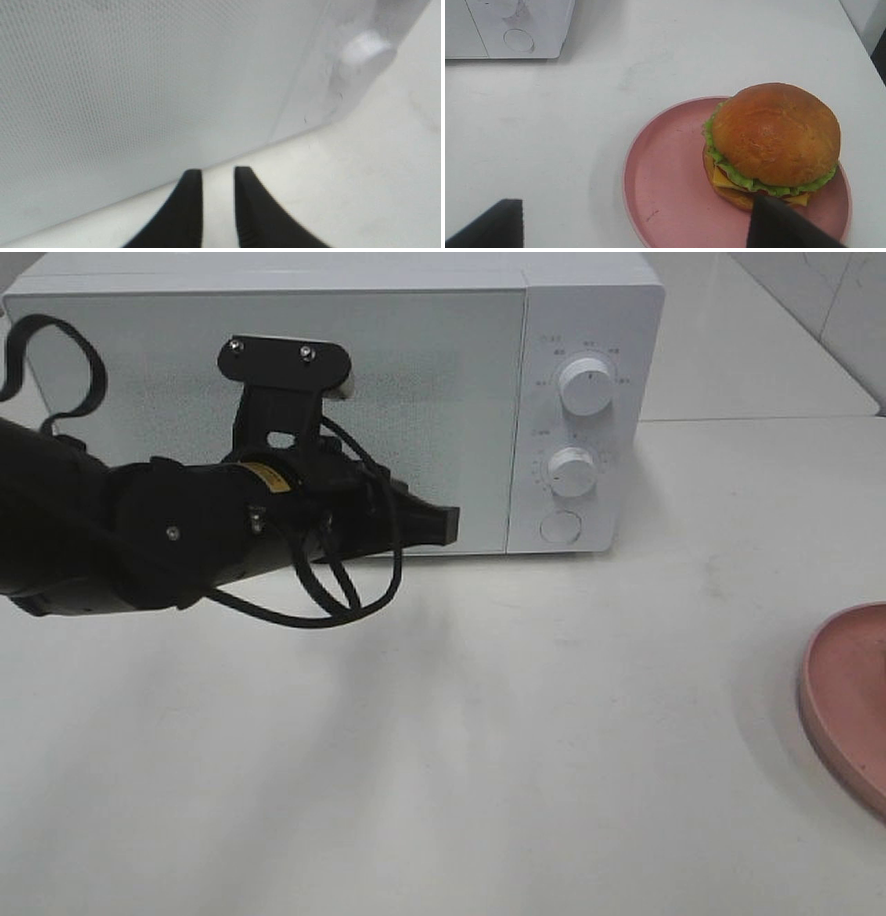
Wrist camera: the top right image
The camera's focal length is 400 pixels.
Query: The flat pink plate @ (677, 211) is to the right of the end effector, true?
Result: yes
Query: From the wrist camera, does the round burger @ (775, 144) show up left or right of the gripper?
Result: right
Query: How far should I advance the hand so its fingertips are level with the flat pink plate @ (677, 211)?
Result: around 225 millimetres
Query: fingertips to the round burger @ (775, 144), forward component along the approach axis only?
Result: around 191 millimetres
